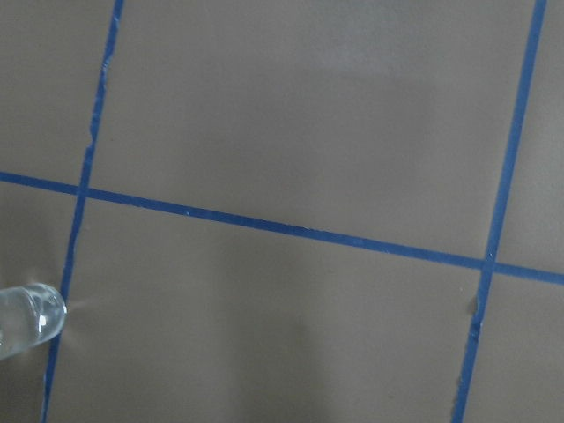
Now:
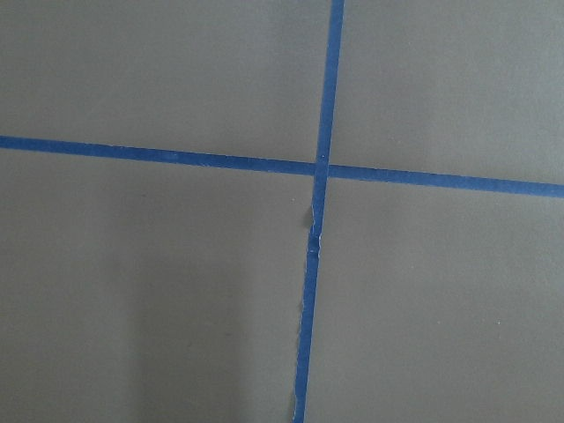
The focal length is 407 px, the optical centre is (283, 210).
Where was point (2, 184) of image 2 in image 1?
[212, 250]
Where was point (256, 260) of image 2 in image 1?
[422, 337]
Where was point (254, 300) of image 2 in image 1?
[417, 371]
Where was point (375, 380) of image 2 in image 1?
out of view
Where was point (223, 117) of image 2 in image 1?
[405, 213]
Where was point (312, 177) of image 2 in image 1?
[479, 272]
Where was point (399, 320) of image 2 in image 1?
[545, 403]
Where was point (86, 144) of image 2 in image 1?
[286, 224]
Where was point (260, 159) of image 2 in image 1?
[434, 251]
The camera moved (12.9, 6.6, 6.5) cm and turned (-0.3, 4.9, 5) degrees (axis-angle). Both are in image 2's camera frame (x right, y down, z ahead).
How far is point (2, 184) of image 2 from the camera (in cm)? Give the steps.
Match in image 1: (212, 250)
Lens distortion: small
Corrected for the turn = (212, 250) rotated by (0.3, -4.9, -5) degrees = (179, 256)
Shift in x = 179 - 2 = 177 px
Pixels from centre = 179 - 283 = -104 px
Depth = (focal length * move right - pixels from centre * move ahead) / shift = (407 * 12.9 - (-104) * 6.5) / 177 = (5250.3 - (-676)) / 177 = 5926.3 / 177 = 33.5 cm
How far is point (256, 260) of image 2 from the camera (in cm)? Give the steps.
Match in image 1: (422, 337)
Lens distortion: small
Corrected for the turn = (422, 337) rotated by (0.3, -4.9, -5) degrees = (394, 321)
Shift in x = 394 - 256 = 138 px
Pixels from centre = 394 - 283 = 111 px
Depth = (focal length * move right - pixels from centre * move ahead) / shift = (407 * 12.9 - 111 * 6.5) / 138 = (5250.3 - 721.5) / 138 = 4528.8 / 138 = 32.8 cm
